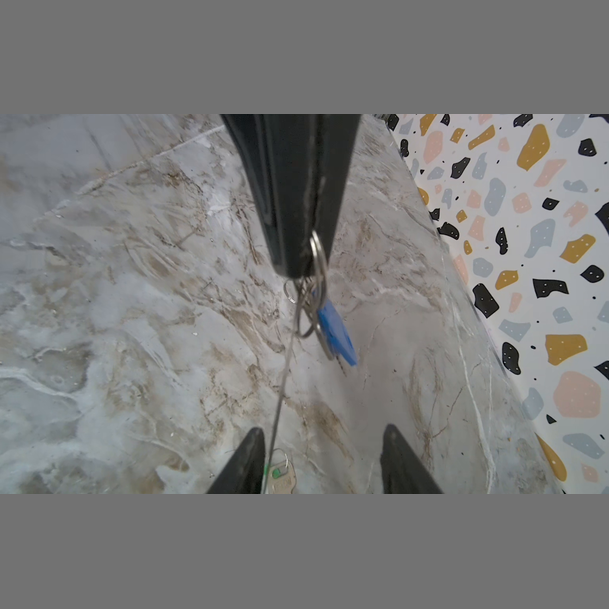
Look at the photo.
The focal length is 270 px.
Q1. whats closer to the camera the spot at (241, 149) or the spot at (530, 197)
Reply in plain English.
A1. The spot at (241, 149) is closest.

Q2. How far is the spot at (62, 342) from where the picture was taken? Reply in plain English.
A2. About 0.214 metres from the camera.

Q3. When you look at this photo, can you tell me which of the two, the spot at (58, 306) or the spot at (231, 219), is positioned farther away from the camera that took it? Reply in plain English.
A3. It would be the spot at (231, 219).

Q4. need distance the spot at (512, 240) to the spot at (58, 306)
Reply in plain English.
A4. Approximately 0.590 metres.

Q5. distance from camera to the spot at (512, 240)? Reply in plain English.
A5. About 0.423 metres from the camera.

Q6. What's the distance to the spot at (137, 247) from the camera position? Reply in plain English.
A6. Roughly 0.265 metres.

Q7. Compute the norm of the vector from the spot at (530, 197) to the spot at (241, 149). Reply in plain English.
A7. Somewhere around 0.521 metres.

